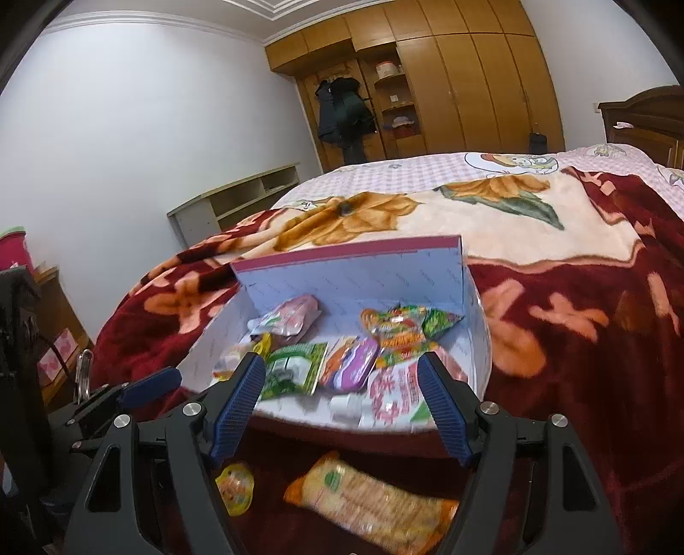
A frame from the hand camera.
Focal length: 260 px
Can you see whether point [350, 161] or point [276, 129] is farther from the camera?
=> point [350, 161]
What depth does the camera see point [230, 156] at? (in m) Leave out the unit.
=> 1.85
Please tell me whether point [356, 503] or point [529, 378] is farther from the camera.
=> point [529, 378]
